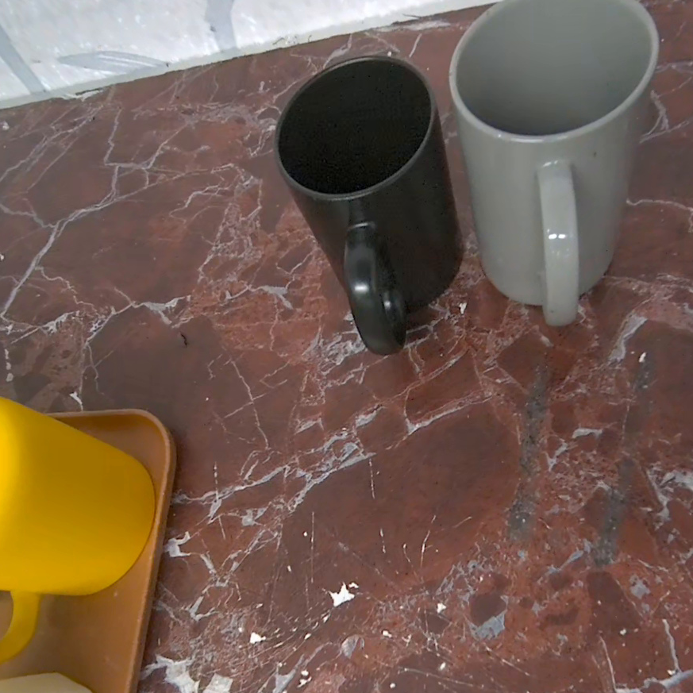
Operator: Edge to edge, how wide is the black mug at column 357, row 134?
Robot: 71 millimeters.
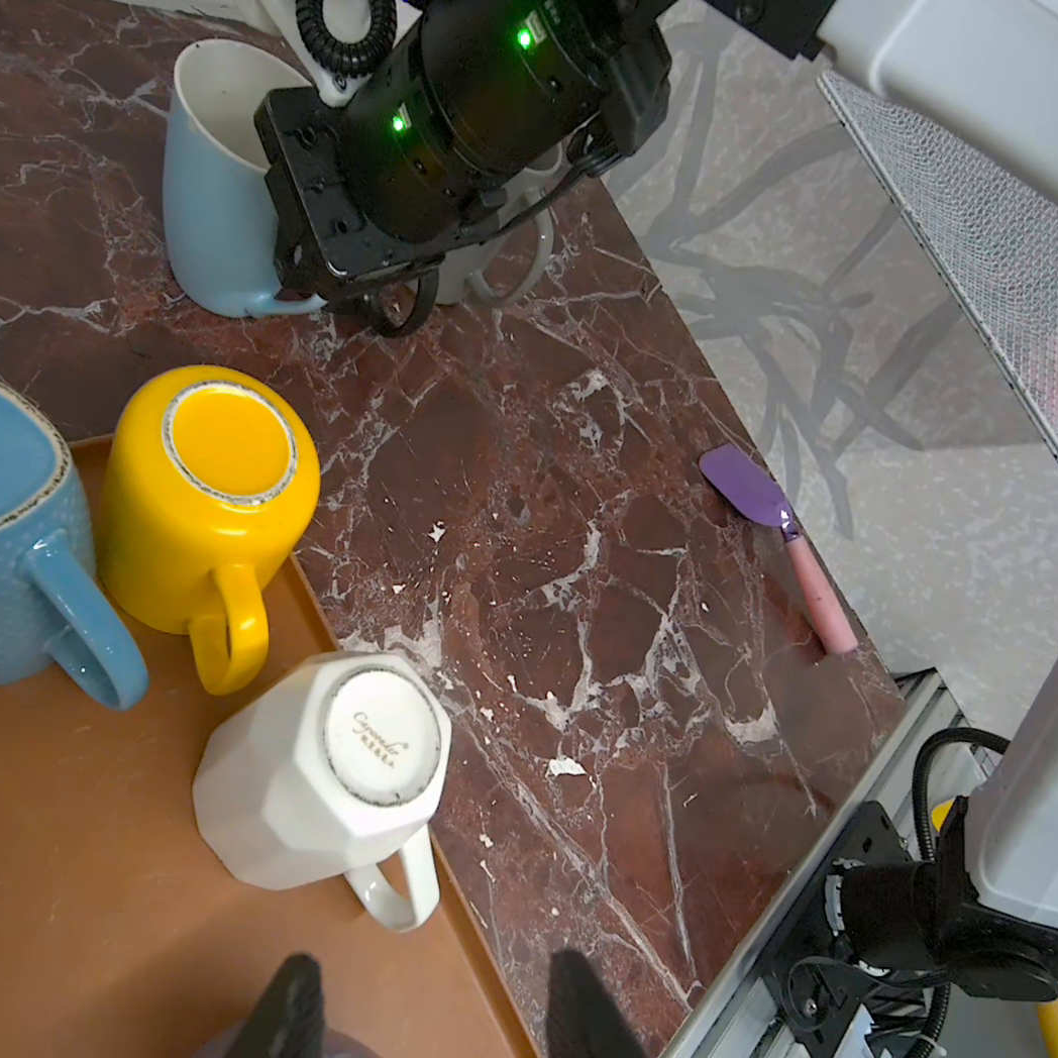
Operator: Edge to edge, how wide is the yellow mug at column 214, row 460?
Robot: 73 millimeters.
